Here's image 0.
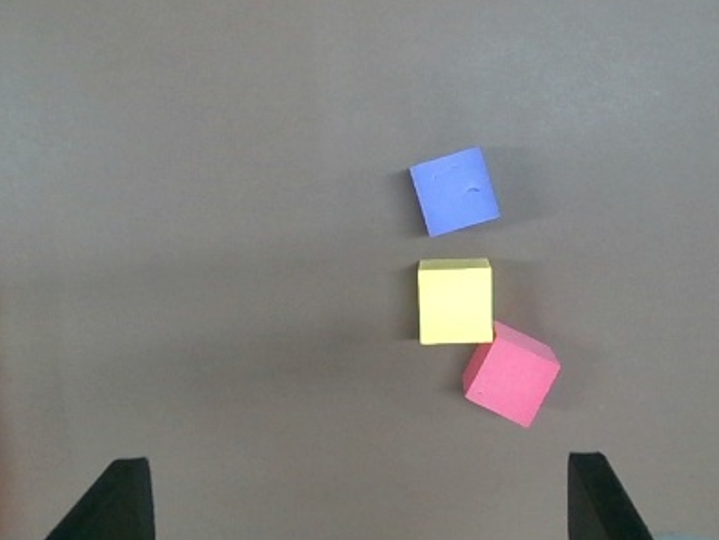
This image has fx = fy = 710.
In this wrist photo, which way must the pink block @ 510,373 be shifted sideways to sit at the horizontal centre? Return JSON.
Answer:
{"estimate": "left"}
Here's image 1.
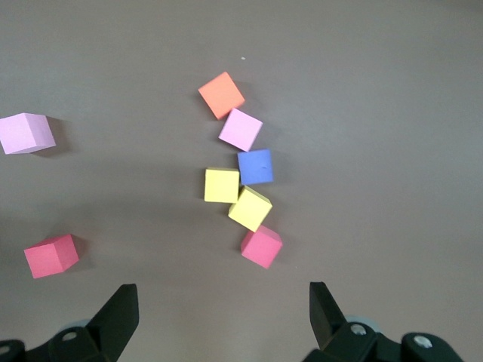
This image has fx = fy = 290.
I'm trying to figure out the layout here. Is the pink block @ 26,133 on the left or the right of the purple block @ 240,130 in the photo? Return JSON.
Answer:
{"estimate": "left"}
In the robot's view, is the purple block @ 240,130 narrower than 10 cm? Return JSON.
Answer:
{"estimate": true}
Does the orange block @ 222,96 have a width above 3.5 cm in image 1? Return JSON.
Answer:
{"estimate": true}
